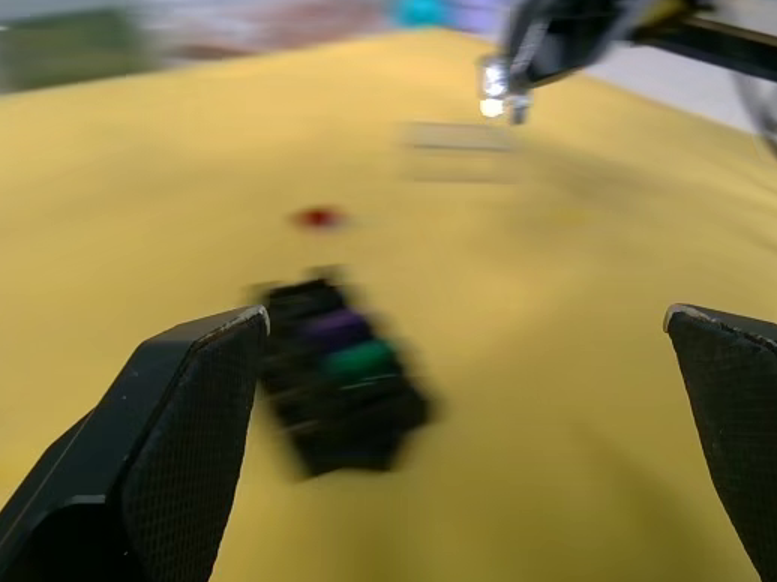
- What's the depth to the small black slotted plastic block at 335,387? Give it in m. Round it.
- I'd estimate 0.19 meters.
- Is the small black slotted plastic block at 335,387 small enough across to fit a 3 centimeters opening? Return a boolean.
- false
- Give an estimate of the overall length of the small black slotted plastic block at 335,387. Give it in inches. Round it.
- Around 3 inches, longest side.
